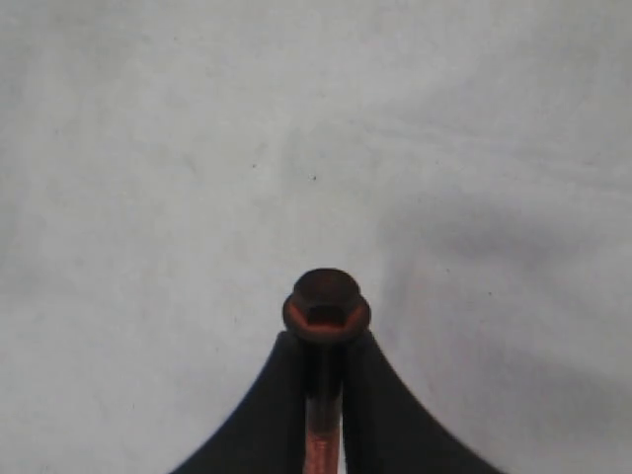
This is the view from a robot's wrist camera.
Relative to the camera, is the copper bolt seen at (326, 300) nearer than the spot at (80, 98)? Write 1 for yes and 0 for no. 1
Given the spot at (442, 430) and the spot at (480, 183), return the one closer to the camera. The spot at (442, 430).
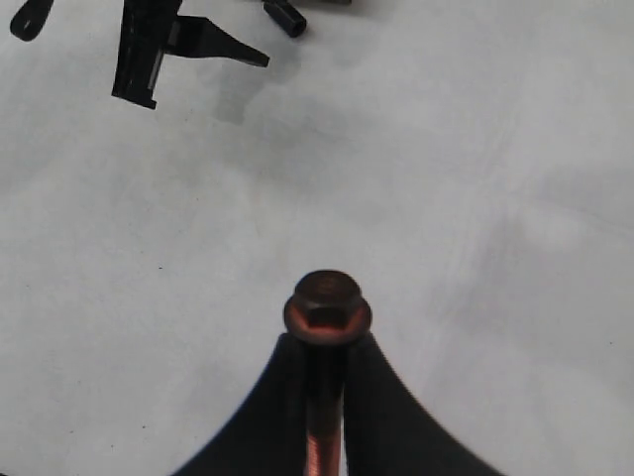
Relative to the camera, is the bolt seen at (327, 302) nearer than the spot at (239, 342)? Write 1 for yes and 0 for no. 1
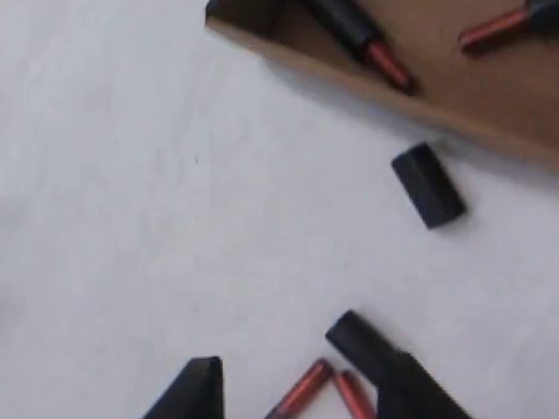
Relative to the camera, is the sleeves seen at (360, 340) nearer than the spot at (198, 310)? Write 1 for yes and 0 for no. 1
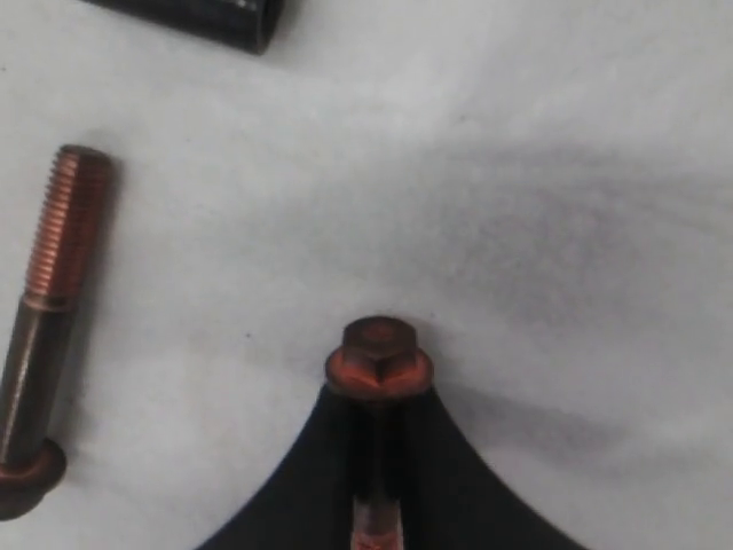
Relative to the camera, is the spot at (213, 360) nearer than the sleeve seen at (196, 17)? Write 1 for yes and 0 for no. 0
